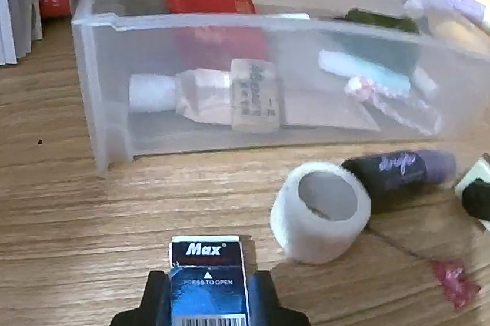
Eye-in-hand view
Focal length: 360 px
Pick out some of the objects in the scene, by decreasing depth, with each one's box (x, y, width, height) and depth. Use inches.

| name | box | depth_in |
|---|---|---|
| white tape roll | [270, 162, 101, 102] | 6.2 |
| dark purple tube | [342, 150, 115, 50] | 5.9 |

